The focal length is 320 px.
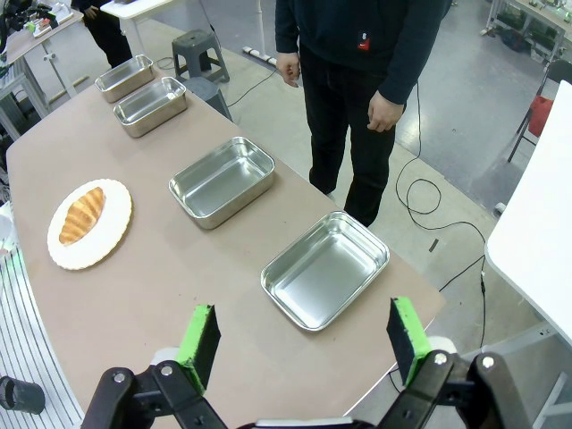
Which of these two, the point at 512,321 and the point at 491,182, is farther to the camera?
the point at 491,182

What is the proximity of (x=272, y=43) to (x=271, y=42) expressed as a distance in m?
0.027

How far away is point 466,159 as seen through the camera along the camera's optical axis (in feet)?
5.896

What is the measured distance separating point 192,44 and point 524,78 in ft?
9.996

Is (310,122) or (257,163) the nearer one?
(257,163)

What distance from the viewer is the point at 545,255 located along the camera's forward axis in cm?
52.7

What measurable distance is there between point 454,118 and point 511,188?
0.663 metres

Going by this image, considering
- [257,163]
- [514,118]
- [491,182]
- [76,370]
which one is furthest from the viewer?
[514,118]

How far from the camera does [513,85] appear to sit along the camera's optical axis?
227.6cm

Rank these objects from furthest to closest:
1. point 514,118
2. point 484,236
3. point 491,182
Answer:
point 514,118
point 491,182
point 484,236

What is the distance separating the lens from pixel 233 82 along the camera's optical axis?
2.375 m

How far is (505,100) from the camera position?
214.0cm

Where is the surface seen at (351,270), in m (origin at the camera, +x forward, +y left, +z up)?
(0.533, -0.109, -0.083)

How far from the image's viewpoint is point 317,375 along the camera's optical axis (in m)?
0.442

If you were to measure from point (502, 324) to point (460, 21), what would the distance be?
11.769 ft

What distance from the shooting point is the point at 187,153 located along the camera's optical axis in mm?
699

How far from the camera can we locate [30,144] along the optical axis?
31.18 inches

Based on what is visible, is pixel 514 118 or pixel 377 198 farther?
pixel 514 118

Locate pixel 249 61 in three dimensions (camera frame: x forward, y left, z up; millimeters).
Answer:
(2558, 319, 1382)

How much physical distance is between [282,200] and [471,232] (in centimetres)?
134.8

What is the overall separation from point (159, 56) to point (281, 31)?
7.995ft

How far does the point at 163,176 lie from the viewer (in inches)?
26.24

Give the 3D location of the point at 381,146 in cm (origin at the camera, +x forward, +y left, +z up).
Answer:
(105.3, -32.3, 25.5)
